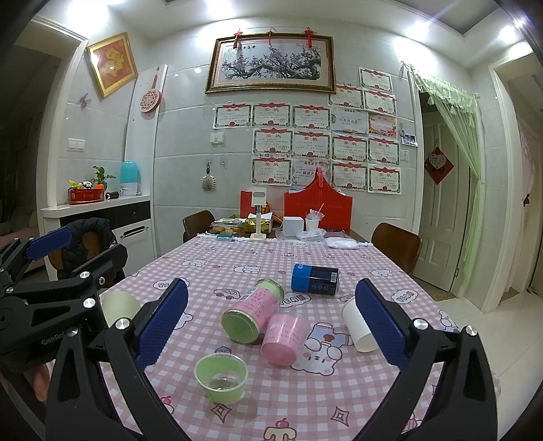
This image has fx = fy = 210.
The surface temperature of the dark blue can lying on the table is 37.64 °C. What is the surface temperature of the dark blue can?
37.64 °C

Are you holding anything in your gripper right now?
No, the gripper's jaws are open and not holding anything.

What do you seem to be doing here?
Picking up cups from a table

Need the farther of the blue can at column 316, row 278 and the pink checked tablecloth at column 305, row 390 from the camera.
The blue can lies farther out.

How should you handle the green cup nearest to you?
Grip it gently around its sides and keep it upright, so that you don't crush it or spill anything that may be inside.

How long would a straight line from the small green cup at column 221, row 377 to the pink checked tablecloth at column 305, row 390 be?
Straight line: 116 mm.

